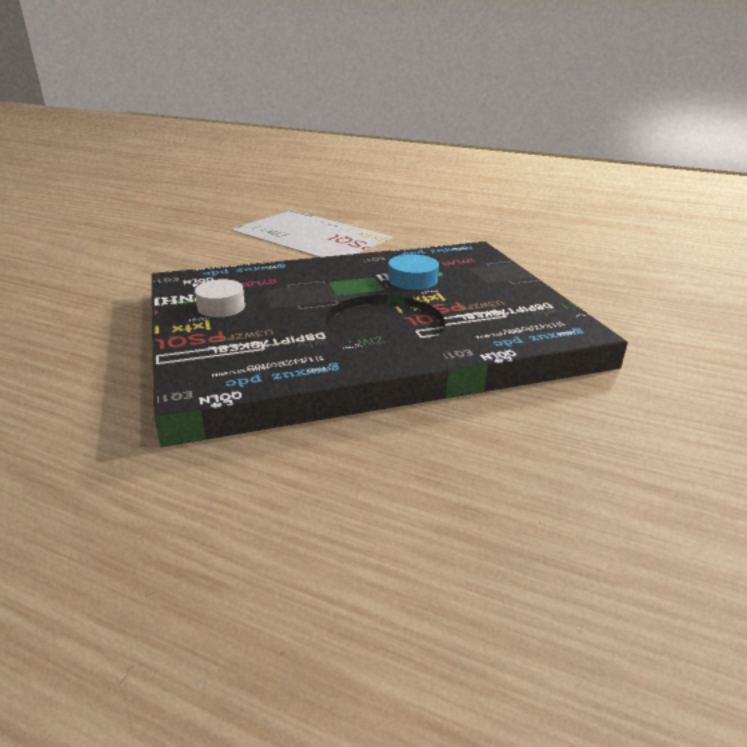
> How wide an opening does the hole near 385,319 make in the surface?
About 4.9 centimetres
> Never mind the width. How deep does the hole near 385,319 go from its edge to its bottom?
About 0.4 centimetres
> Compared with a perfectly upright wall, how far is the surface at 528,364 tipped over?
About 1 degree
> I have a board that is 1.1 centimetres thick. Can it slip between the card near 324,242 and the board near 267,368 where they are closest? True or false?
True
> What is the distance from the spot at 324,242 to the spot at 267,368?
About 16.6 centimetres
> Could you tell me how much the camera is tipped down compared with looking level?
About 31 degrees
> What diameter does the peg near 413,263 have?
About 2.3 centimetres
